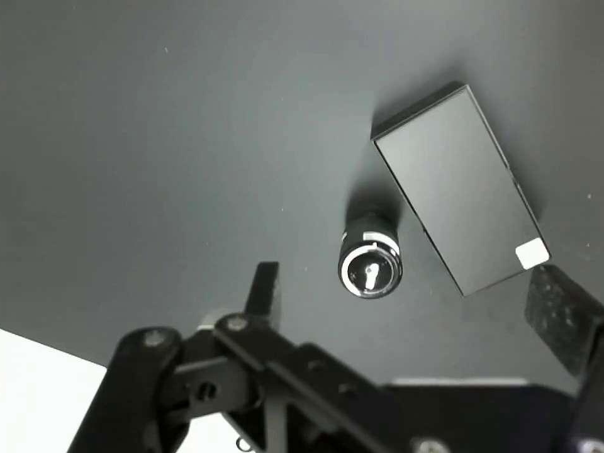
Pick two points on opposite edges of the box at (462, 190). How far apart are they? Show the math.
Actual span ~ 10.0 cm
Edges: (416, 216), (509, 165)
Apparent span = sqrt((509 - 416)**2 + (216 - 165)**2) = 106 px
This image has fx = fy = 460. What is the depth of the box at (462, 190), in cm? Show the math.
Depth = focal length * actual span / apparent span = 460 * 10.0 / 106 = 43.4 cm
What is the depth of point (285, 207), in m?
0.563
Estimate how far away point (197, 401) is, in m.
0.113
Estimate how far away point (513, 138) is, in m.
0.505
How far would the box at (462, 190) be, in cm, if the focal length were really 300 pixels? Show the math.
Depth = focal length * actual span / apparent span = 300 * 10.0 / 106 = 28.3 cm
